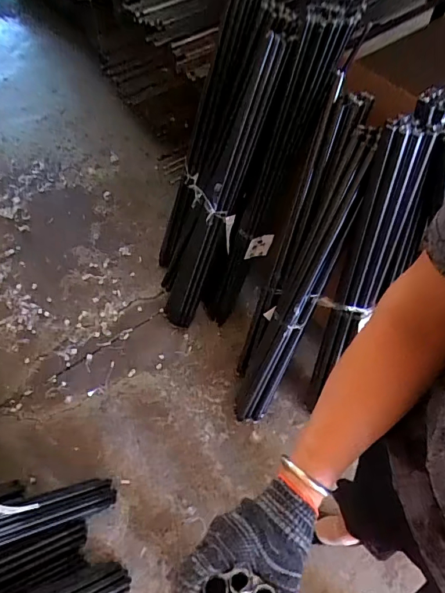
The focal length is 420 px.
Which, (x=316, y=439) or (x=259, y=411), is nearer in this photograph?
(x=316, y=439)

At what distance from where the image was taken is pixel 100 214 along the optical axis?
175.5cm

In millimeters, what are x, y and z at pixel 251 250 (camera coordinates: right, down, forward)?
(85, -135, 1236)

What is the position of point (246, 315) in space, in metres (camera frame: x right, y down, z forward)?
(0.083, 0.066, 1.461)

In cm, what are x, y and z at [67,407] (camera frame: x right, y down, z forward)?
(-48.5, 34.7, 129.9)

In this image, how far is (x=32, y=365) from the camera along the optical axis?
4.491ft

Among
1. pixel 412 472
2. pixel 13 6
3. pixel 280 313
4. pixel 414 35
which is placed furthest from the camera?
pixel 13 6

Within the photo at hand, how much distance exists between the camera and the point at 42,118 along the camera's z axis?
185.4 centimetres

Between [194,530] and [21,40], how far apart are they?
2.440m

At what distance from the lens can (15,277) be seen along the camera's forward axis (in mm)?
1537

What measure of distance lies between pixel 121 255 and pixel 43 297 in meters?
0.317

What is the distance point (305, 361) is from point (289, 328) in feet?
1.253

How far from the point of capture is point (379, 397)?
1.291 ft

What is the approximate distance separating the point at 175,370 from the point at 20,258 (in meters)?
0.759

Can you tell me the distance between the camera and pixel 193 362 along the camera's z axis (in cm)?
138.6

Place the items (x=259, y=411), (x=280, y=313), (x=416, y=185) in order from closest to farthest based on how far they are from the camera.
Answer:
(x=416, y=185), (x=280, y=313), (x=259, y=411)

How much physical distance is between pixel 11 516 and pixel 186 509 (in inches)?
17.91

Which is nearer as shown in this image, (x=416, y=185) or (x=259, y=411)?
(x=416, y=185)

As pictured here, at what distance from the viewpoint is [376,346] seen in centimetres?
39.5

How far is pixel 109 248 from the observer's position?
1.611 meters

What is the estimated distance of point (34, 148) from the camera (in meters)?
1.908

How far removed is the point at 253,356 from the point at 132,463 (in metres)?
0.480
